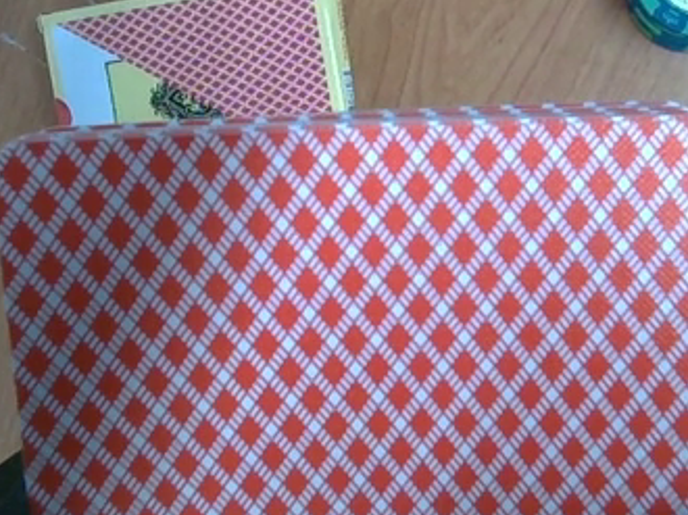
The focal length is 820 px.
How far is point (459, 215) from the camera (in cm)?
6.8
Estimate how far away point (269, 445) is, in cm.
7.0
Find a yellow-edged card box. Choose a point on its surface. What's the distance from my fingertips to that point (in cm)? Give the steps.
Where the fingertips would meet: at (385, 473), depth ≈ 9.5 cm
Yellow-edged card box: at (201, 48), depth ≈ 24.9 cm
Ahead = object depth - fingertip depth = 24.9 - 9.5 = 15.4 cm
Right of the fingertips ≈ -5.5 cm
Down from the fingertips ≈ -7.4 cm
Straight-line distance = √(ahead² + right² + down²) = √(15.4² + (-5.5)² + (-7.4)²) = 17.9 cm
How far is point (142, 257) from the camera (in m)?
0.068
